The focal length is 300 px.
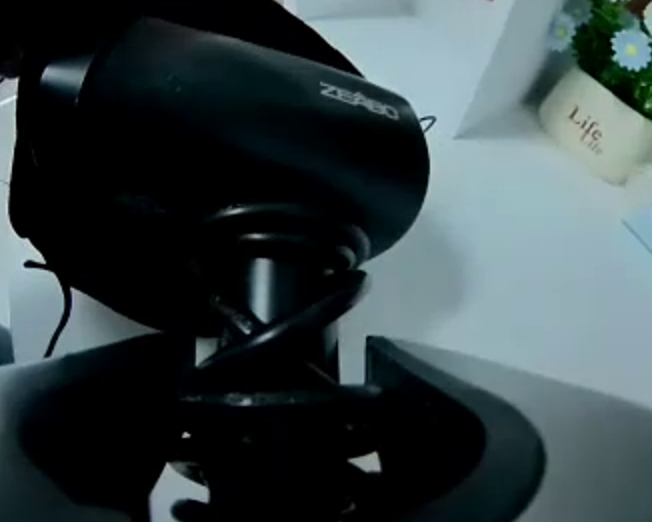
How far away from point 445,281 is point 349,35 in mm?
335

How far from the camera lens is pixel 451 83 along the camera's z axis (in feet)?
0.954

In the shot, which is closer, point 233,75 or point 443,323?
point 233,75

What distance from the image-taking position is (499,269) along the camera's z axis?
0.641 ft

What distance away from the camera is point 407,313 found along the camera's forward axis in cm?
17.6

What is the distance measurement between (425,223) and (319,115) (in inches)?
5.84

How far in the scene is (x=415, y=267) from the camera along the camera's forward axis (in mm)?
190

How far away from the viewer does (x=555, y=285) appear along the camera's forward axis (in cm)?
19.4

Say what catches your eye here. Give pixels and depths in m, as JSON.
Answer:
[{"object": "hair dryer", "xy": [229, 137], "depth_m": 0.070}]

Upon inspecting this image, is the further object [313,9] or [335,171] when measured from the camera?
[313,9]

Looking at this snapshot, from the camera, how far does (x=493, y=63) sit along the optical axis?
0.616 feet

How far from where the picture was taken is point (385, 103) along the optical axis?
0.100 meters

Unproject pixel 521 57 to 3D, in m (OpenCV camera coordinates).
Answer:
(0.183, -0.171, 0.210)

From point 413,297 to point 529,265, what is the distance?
0.311 ft

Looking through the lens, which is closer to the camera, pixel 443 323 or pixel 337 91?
pixel 337 91

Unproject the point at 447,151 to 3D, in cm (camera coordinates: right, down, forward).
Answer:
(10.7, -9.1, 24.3)

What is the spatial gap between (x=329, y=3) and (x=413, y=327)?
0.421 meters

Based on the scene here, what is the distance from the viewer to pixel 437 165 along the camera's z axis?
0.766 feet
